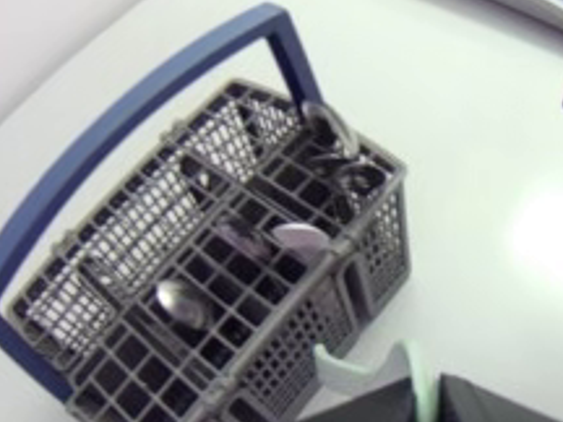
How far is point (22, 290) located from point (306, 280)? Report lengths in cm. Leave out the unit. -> 18.1
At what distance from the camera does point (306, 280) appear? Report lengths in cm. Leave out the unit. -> 29.6
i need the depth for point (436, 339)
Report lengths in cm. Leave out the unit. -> 38.2
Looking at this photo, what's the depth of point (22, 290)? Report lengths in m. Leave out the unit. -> 0.340
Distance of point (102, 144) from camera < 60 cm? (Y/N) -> Y
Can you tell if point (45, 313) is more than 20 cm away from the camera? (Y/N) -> Y
